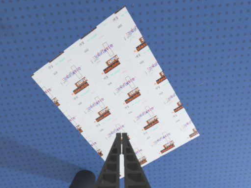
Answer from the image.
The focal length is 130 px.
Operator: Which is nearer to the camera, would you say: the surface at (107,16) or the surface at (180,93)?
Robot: The surface at (107,16)
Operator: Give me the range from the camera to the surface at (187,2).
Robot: 22.2 cm
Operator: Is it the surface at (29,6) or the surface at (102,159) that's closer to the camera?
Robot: The surface at (29,6)
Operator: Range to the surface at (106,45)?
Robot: 23.7 cm
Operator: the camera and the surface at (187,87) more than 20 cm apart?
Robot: Yes
